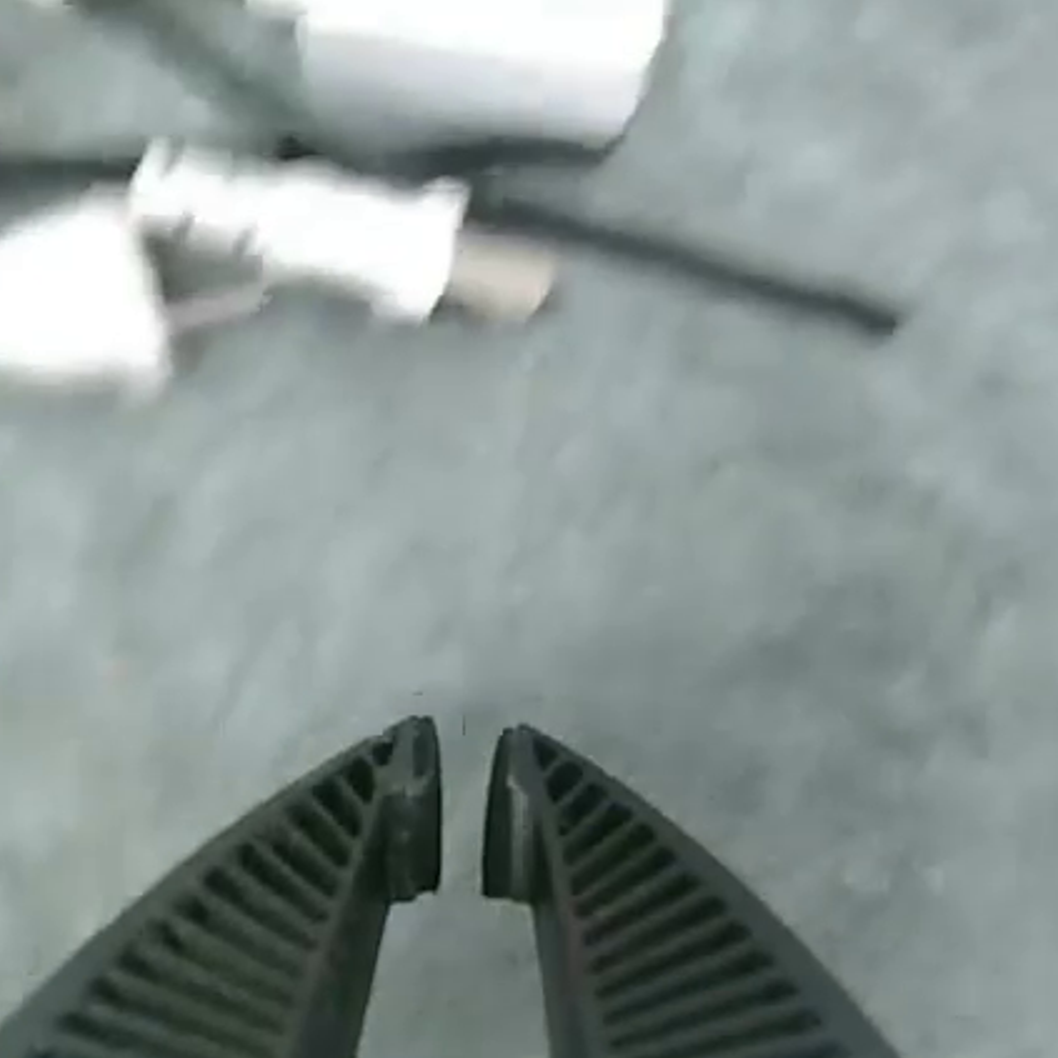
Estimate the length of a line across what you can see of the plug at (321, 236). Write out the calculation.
Actual size ≈ 6.0 cm
Endpoints: (131, 211), (555, 268)
Size in pixels = sqrt((555 - 131)^2 + (268 - 211)^2) = 428 px
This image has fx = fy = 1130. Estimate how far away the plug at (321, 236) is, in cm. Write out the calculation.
Distance = focal length * actual size / size in pixels = 1130 * 6.0 / 428 = 15.8 cm
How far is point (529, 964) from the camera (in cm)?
14.9
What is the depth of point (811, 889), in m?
0.16
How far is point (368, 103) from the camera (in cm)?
16.0
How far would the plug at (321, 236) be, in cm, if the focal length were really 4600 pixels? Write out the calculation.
Distance = focal length * actual size / size in pixels = 4600 * 6.0 / 428 = 64.5 cm
